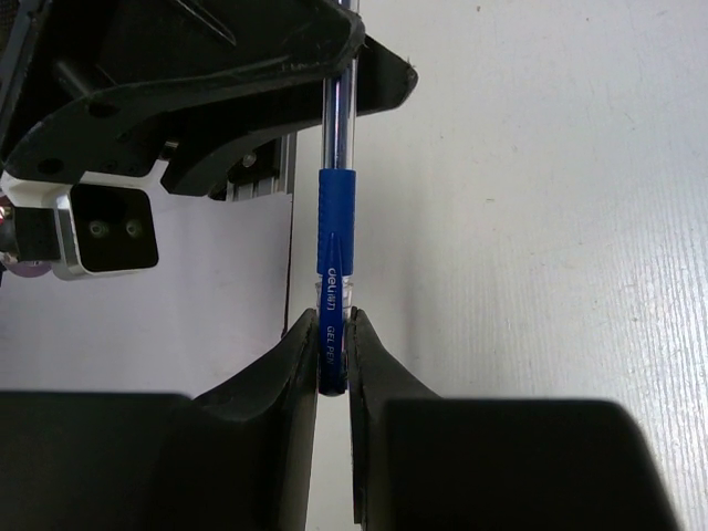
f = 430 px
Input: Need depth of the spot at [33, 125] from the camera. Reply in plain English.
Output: The spot at [33, 125] has a depth from the camera of 13.7 cm.
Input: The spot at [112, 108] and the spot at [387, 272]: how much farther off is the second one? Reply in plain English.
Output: The spot at [387, 272] is more remote from the camera than the spot at [112, 108] by 25.9 cm.
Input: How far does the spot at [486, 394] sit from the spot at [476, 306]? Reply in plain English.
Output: Going straight from the spot at [476, 306] to the spot at [486, 394] covers 6.8 cm.
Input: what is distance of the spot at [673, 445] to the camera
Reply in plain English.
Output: The distance between the lens and the spot at [673, 445] is 26.8 cm.
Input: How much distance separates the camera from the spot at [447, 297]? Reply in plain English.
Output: The spot at [447, 297] appears at a camera distance of 36.0 cm.
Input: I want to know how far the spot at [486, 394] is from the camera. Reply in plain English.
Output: Along the camera's viewing axis, the spot at [486, 394] is 32.7 cm out.
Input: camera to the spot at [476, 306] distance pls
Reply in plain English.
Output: From where the picture was taken, the spot at [476, 306] is about 34.7 cm away.
